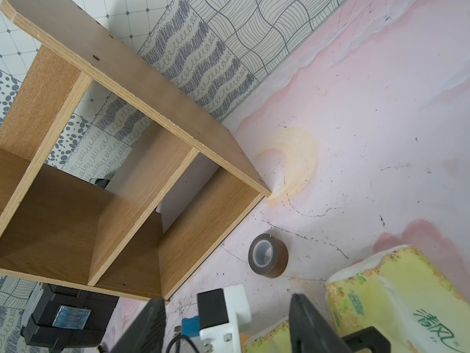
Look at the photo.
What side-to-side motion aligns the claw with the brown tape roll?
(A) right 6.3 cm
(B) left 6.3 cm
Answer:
A
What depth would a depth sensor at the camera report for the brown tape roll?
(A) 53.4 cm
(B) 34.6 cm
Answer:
B
